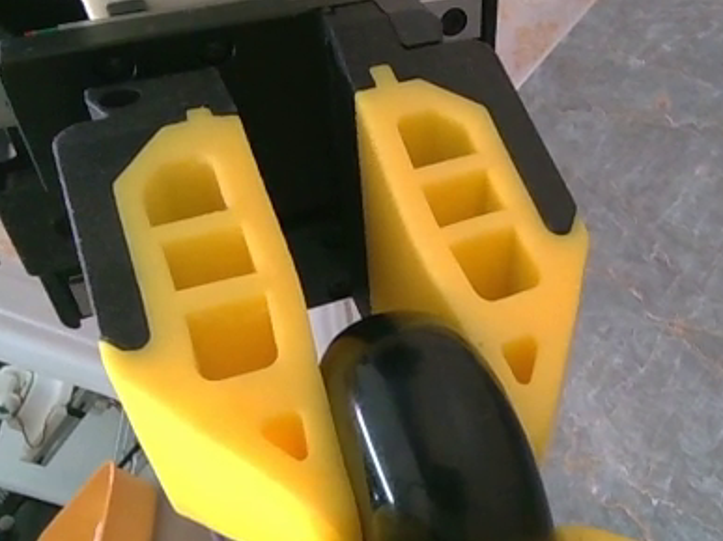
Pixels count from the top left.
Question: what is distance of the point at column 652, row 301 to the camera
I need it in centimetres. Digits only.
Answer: 41.9

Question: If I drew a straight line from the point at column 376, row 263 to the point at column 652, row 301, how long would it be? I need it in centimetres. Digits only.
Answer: 34.1

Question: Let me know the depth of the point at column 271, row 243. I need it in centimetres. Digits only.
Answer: 9.9

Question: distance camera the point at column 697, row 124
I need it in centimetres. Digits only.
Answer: 45.5

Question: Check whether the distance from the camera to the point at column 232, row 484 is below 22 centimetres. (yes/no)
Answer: yes

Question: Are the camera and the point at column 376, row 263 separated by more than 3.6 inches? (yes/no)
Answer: yes

